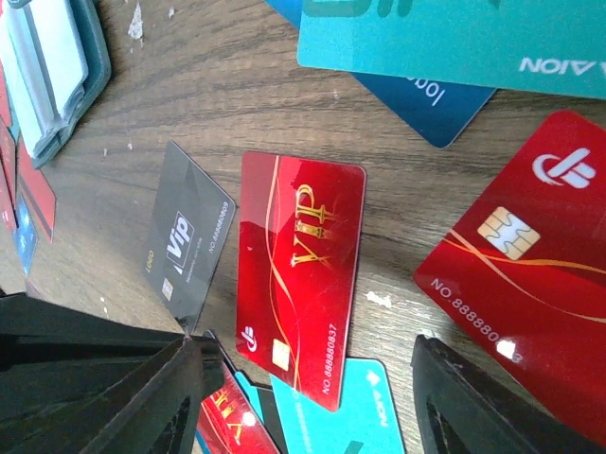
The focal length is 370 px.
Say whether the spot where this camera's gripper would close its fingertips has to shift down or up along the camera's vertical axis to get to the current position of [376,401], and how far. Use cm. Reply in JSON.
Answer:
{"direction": "down", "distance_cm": 2.2}

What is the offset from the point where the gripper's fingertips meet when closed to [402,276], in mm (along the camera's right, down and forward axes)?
(27, -20, 10)

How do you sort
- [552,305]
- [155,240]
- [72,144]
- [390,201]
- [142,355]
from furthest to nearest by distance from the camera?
[72,144] → [155,240] → [142,355] → [390,201] → [552,305]

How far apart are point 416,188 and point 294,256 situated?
0.051 metres

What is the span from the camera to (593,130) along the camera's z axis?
72 millimetres

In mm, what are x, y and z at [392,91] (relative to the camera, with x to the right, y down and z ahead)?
(24, -35, 95)

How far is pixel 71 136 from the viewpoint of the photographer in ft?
0.822

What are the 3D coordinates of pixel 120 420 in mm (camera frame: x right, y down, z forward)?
(-29, 31, 59)

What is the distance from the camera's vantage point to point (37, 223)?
13.45 inches

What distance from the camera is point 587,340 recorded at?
78 mm

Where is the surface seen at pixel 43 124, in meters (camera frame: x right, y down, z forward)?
(-0.175, -0.070, 0.247)

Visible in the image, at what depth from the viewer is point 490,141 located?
84 mm

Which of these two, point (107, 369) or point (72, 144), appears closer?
point (107, 369)

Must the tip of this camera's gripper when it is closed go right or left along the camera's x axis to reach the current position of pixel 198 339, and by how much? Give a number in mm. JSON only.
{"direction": "left", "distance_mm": 42}

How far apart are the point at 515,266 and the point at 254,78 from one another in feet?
0.331

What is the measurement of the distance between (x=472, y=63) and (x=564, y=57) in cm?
1.7

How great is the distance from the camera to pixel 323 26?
105 millimetres

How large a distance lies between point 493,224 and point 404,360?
0.160ft

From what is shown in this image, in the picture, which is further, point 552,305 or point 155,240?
point 155,240

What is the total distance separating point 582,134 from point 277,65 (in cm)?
8.8

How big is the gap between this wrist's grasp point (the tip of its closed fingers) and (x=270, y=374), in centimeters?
6.2

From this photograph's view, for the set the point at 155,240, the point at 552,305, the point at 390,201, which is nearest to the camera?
the point at 552,305

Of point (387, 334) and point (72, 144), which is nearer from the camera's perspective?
point (387, 334)

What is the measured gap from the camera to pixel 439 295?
0.098 metres

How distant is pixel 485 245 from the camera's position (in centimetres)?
8.9

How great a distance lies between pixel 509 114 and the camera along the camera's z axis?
81 millimetres
